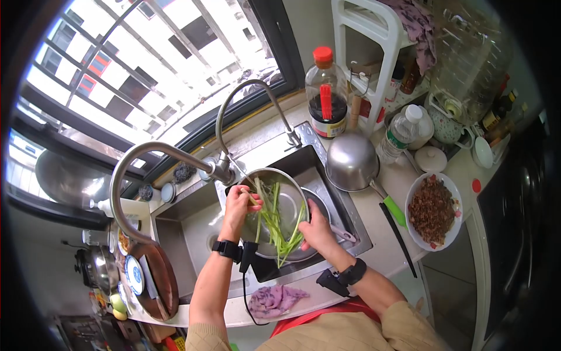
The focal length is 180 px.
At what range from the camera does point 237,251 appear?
0.36 m

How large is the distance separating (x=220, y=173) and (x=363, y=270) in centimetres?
44.7

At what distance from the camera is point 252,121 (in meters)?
0.55

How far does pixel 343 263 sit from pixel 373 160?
0.779ft

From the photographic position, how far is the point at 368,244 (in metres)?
0.40

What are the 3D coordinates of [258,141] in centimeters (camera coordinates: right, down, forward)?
(-6.7, -12.5, 55.5)

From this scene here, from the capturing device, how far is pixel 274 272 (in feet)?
1.85

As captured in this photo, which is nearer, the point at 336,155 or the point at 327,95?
the point at 327,95

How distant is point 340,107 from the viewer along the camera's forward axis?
15.64 inches

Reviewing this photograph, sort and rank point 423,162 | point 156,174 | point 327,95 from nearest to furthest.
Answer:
point 327,95 < point 423,162 < point 156,174

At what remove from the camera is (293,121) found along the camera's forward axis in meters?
0.54

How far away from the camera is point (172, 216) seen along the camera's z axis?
0.73 m

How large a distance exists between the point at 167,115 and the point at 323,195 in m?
0.79

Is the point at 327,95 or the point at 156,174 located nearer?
the point at 327,95

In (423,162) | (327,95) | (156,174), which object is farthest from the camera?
(156,174)

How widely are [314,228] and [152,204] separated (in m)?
0.67

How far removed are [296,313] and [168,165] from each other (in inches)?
25.29

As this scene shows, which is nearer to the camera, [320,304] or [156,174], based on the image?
[320,304]

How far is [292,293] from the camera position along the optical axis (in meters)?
0.41

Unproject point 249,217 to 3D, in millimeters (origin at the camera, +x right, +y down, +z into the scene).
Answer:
(-90, 106, 518)

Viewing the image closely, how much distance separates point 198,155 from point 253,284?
0.47m

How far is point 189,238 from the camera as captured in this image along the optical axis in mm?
727

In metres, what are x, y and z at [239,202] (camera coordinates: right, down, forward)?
(-0.094, 0.048, 0.406)
